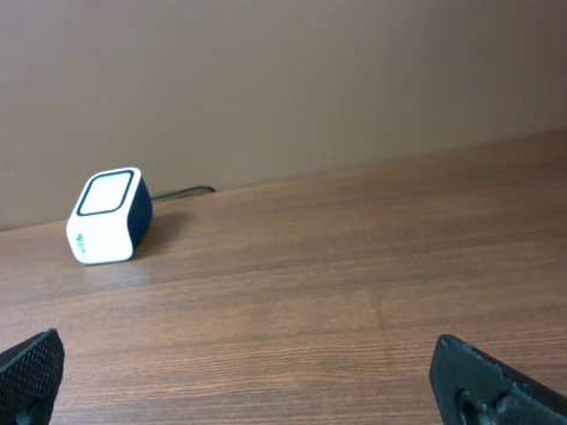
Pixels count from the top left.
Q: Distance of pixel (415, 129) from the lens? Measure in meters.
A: 0.589
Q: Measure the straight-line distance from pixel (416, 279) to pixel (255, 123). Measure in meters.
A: 0.330
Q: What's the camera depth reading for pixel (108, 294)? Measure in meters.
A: 0.427
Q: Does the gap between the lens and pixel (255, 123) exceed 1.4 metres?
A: no
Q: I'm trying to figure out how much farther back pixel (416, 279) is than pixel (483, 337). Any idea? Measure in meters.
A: 0.068
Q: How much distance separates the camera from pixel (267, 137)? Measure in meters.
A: 0.588
